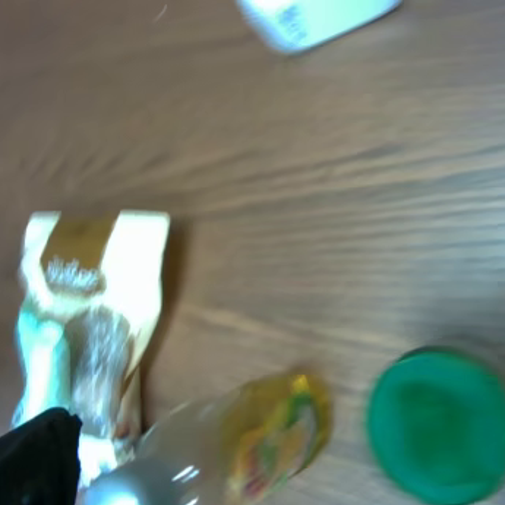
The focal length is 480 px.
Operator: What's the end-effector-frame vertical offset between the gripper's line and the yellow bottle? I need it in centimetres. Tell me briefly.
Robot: Just 9 cm down.
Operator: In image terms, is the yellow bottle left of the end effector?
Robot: yes
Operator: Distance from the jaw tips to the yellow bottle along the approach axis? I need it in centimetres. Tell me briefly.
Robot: 8 cm.
